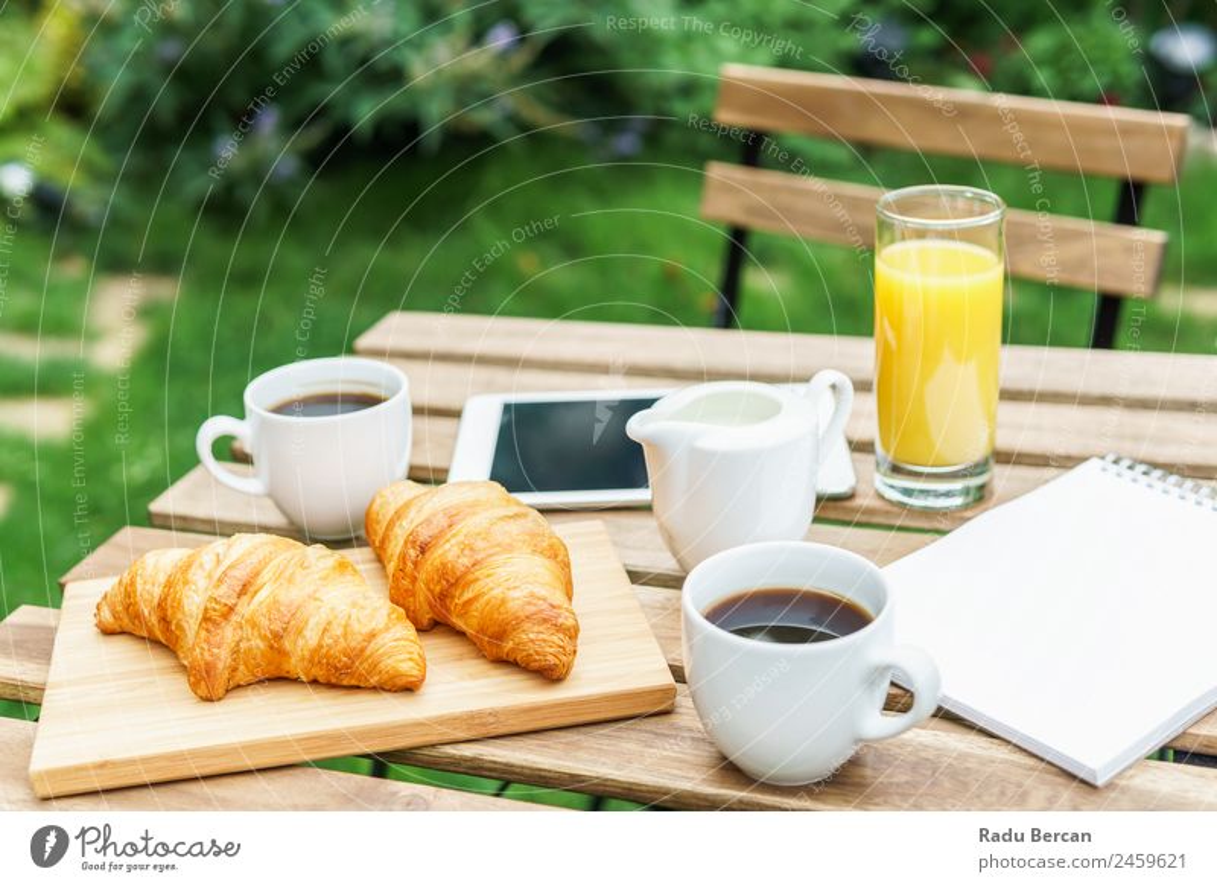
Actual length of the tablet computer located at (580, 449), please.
7.7 inches.
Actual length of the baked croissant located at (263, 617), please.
5.1 inches.
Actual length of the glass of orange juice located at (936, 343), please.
5.9 inches.
